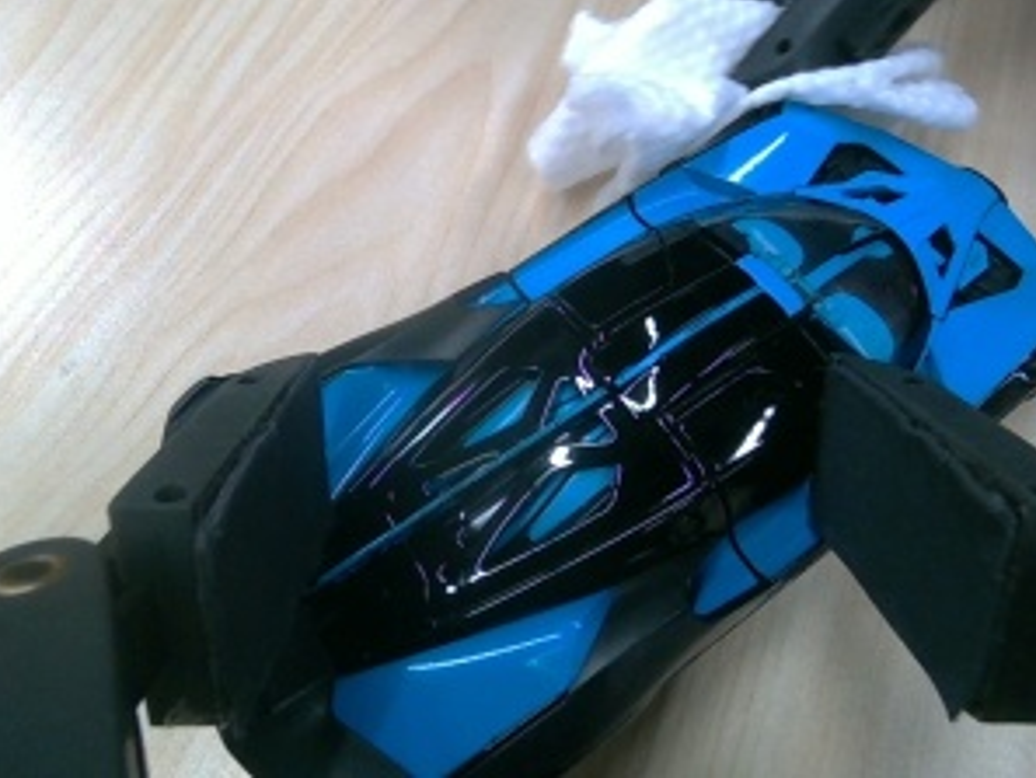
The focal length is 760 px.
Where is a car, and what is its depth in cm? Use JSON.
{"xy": [566, 420], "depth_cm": 8.9}
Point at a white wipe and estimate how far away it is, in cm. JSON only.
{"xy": [654, 95], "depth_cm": 13.7}
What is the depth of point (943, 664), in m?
0.070
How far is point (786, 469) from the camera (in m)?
0.089
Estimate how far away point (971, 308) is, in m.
0.108
